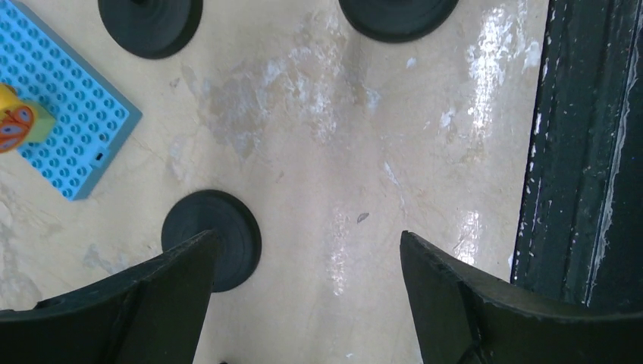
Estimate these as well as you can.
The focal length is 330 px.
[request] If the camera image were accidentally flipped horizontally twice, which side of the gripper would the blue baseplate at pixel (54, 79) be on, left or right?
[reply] Left.
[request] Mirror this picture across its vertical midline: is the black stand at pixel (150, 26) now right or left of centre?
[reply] Right.
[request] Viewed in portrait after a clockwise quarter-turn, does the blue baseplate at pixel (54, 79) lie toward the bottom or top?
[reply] Top.
